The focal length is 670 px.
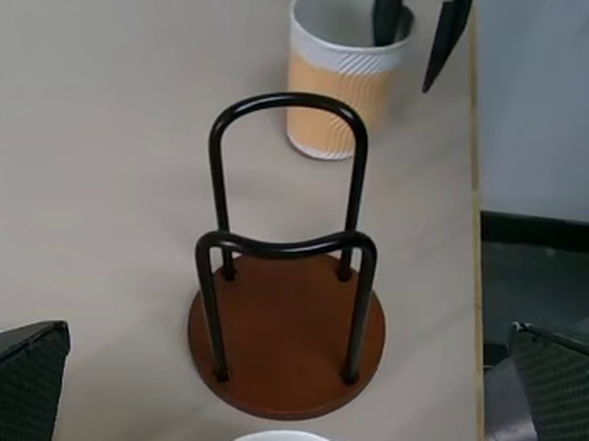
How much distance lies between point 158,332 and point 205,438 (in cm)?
6.9

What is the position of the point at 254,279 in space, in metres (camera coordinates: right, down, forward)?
(-0.023, 0.034, 0.380)

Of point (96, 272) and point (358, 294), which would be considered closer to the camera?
point (358, 294)

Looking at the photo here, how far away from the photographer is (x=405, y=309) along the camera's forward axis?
37.5 centimetres

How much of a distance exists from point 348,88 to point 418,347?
0.561 ft

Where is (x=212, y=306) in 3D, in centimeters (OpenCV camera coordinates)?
(-3.7, 3.9, 29.5)

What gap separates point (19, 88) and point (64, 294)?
209 mm

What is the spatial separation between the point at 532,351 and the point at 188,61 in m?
0.458

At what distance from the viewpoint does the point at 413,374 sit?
35.0 cm

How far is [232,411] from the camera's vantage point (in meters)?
0.334

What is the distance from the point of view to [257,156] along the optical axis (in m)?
0.452

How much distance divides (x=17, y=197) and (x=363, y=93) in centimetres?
23.6

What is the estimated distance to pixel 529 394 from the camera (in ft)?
0.336

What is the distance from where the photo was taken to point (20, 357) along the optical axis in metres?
0.078

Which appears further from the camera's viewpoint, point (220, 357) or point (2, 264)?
point (2, 264)

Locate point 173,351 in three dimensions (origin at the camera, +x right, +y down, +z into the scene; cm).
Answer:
(-6.6, 7.2, 35.5)

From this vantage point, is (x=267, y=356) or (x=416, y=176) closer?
(x=267, y=356)

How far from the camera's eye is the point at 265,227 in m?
0.413

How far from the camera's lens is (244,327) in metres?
0.359

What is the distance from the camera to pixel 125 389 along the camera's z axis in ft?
1.114

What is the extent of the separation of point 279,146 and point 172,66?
0.405 ft
